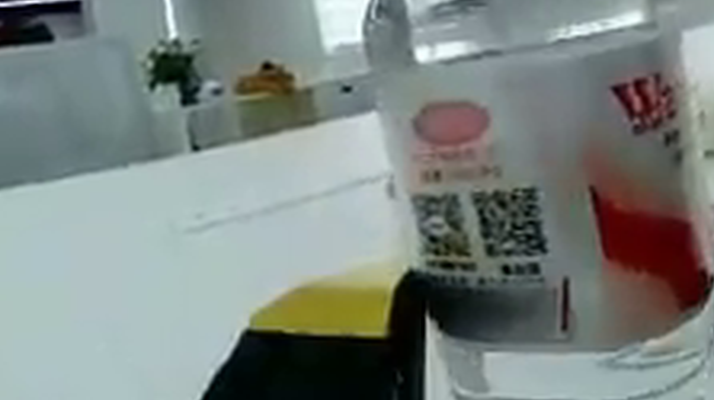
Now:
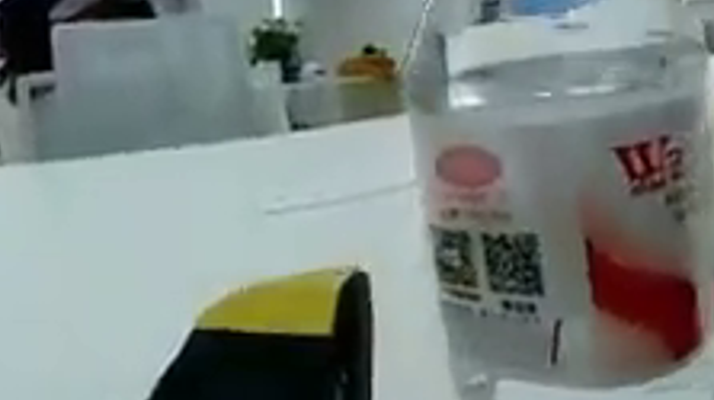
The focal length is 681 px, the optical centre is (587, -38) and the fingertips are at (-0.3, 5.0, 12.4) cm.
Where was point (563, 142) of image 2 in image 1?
[558, 84]
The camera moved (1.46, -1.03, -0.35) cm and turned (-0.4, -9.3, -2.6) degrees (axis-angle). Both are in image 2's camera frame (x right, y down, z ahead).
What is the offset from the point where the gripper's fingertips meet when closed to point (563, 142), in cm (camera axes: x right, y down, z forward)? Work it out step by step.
Same point in image 1: (558, 84)
Lens distortion: small
Corrected for the turn = (558, 84) rotated by (0.4, 9.3, 2.6) degrees = (663, 81)
Parallax in x = 663 − 563 = 100 px
Pixels from centre = 663 − 587 = 76 px
Depth = (focal length × move right − pixels from centre × move ahead) / parallax = (681 × 1.46 − 76 × (-0.35)) / 100 = (994.26 − (-26.6)) / 100 = 1020.86 / 100 = 10.2 cm
Right of the camera = (x − centre x) × depth / focal length = (563 − 587) × 10.2 / 681 = -0.4 cm
Down from the camera = (y − centre y) × depth / focal length = (142 − (-38)) × 10.2 / 681 = 2.7 cm
From the fingertips = (right, down, depth) − fingertips = (-0.4, 2.7, 10.2) − (-0.3, 5.0, 12.4) = (-0.1, -2.3, -2.2) cm
Is that point where the fingertips would close? no
